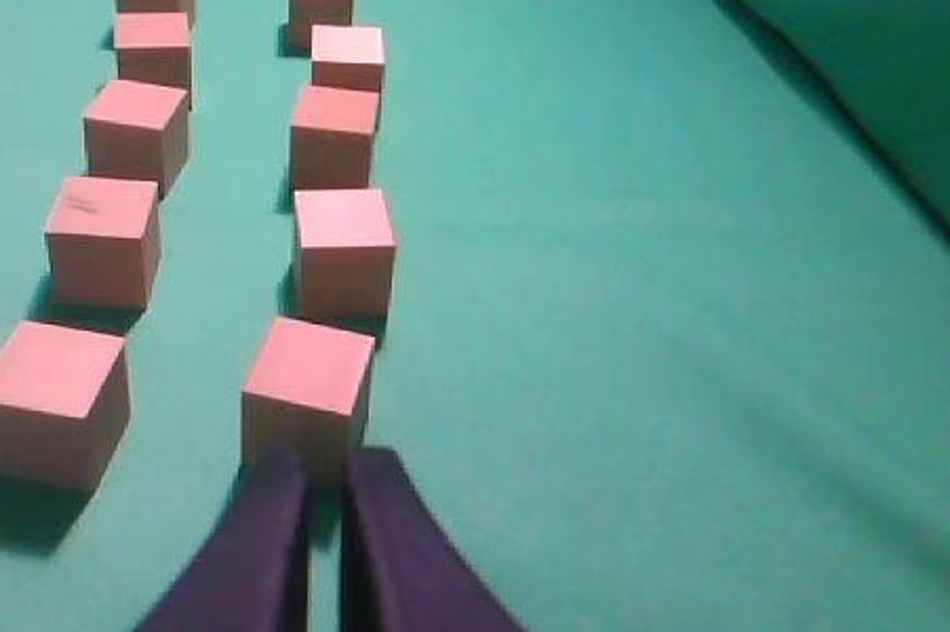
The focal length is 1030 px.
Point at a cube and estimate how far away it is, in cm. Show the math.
Pixel: (51, 401)
Edge pixels: (38, 480), (65, 326)
Size in the image = √((65 - 38)² + (480 - 326)²) = 156 px
Physical size ≈ 4.1 cm
Distance from the camera = focal length × physical size / size in the image = 1030 × 4.1 / 156 = 27.1 cm
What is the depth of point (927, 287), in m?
0.358
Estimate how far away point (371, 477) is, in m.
0.106
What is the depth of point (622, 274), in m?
0.358
